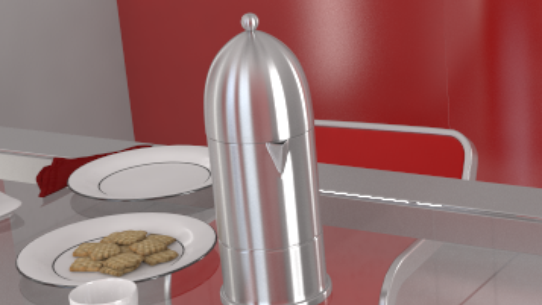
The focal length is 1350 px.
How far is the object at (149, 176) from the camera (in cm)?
171.8
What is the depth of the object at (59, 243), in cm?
146.9
